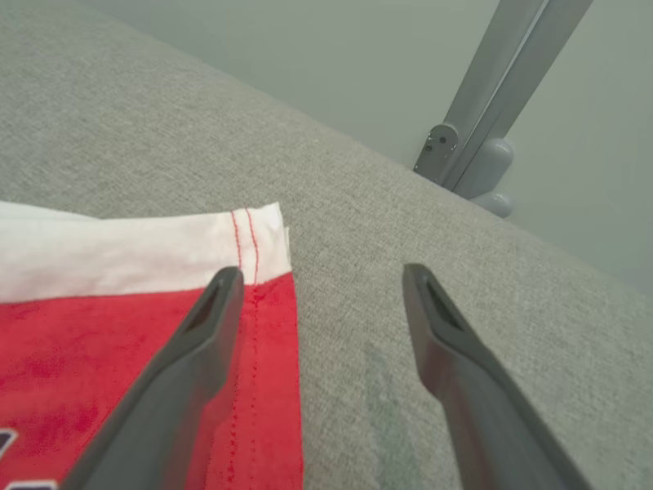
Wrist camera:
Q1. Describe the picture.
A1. Two dark gripper fingers are over a grey textured surface, with a red and white stitched cloth at the left and a grey metal post against a pale background.

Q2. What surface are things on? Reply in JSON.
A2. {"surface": "grey, textured, fabric-like"}

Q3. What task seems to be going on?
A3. A gripper seems to be reaching for the edge of a piece of fabric, perhaps to pick it up or fold it.

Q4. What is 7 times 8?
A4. 56

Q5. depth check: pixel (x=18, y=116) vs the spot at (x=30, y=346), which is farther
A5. pixel (x=18, y=116)

